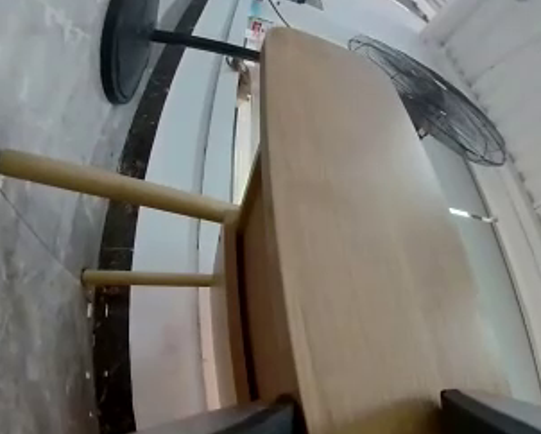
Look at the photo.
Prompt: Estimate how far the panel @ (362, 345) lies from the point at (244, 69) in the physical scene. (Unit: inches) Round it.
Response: 63 inches

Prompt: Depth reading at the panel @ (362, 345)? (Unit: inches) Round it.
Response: 3 inches

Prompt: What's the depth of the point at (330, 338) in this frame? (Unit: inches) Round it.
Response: 3 inches

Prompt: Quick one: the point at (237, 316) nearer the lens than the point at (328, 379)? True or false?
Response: False

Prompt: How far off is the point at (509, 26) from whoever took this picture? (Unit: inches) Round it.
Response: 80 inches

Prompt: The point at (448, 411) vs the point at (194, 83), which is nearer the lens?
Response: The point at (448, 411)

